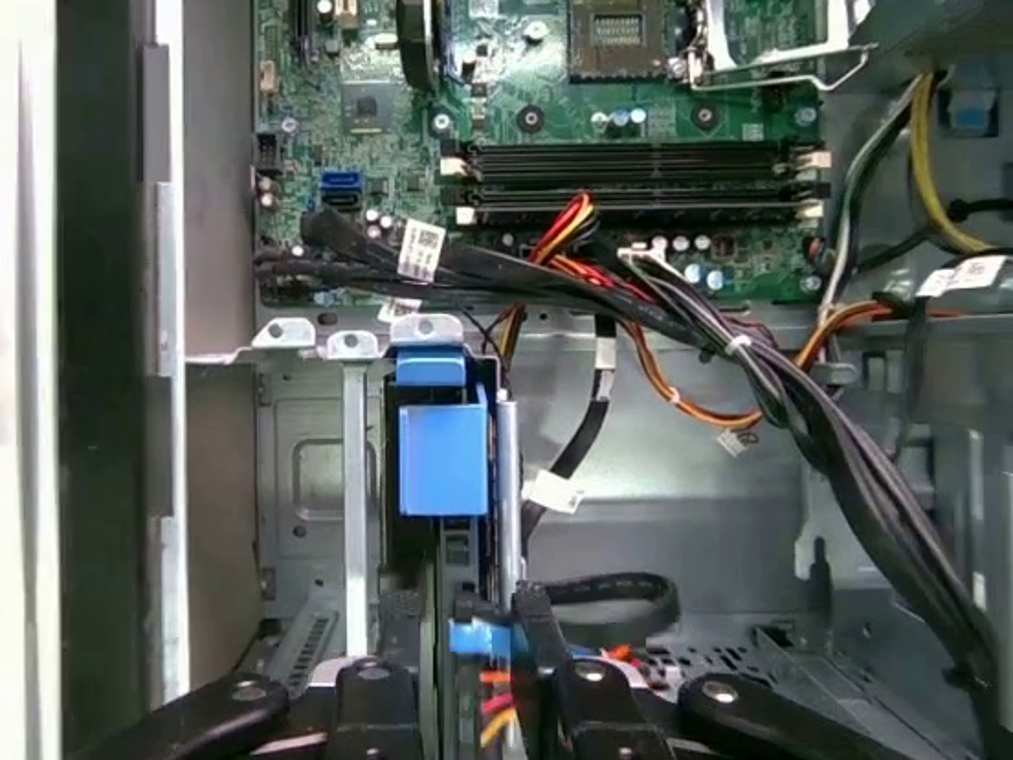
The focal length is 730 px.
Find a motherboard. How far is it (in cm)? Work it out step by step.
Position in the image: (472, 52)
Edges: (257, 95), (819, 95)
Size in pixels = 819 - 257 = 562 px
True size ≈ 24.2 cm
Distance from the camera = focal length · true size / size in pixels = 730 · 24.2 / 562 = 31.4 cm
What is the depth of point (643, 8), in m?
0.312
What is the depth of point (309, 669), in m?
0.267
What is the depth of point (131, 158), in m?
0.161
